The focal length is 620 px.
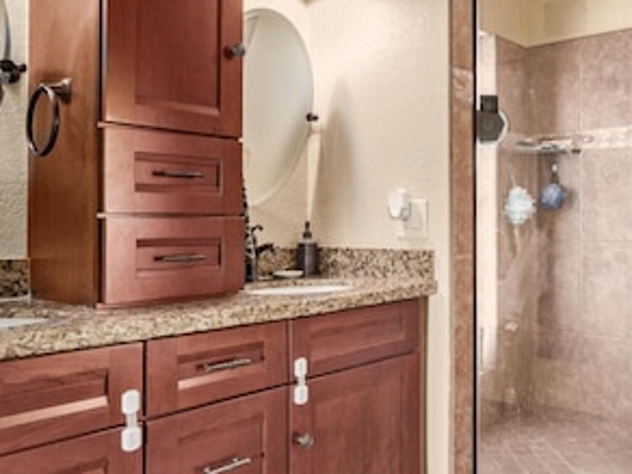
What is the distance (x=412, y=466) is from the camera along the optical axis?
1.98 metres

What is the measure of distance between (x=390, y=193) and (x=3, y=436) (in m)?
1.33

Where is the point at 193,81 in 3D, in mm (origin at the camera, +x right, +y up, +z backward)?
(-301, 406, -1665)

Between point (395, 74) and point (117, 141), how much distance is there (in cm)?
101

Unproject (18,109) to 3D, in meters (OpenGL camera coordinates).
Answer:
(-0.76, 0.34, -1.78)

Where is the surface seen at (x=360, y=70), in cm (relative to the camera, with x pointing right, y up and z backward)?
(17, 62, -226)

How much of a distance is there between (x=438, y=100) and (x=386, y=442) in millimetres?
1098

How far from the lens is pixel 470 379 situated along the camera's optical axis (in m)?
2.10

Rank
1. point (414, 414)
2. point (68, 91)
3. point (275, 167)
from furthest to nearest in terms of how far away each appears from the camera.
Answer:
point (275, 167) → point (414, 414) → point (68, 91)

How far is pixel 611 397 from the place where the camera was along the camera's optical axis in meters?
2.78

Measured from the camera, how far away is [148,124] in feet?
5.15

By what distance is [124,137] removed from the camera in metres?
1.54

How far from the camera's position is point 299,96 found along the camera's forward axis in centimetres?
240

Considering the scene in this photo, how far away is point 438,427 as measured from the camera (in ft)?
6.68

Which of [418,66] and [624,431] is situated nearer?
[418,66]

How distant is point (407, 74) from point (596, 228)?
1.28 metres

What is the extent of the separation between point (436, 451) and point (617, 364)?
1275 millimetres

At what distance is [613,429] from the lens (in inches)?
106

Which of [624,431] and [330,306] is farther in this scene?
[624,431]

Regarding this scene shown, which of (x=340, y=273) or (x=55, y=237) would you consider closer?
(x=55, y=237)

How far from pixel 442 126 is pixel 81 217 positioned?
109 centimetres

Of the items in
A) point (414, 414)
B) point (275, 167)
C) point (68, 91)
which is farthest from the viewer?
point (275, 167)

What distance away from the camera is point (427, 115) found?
203cm
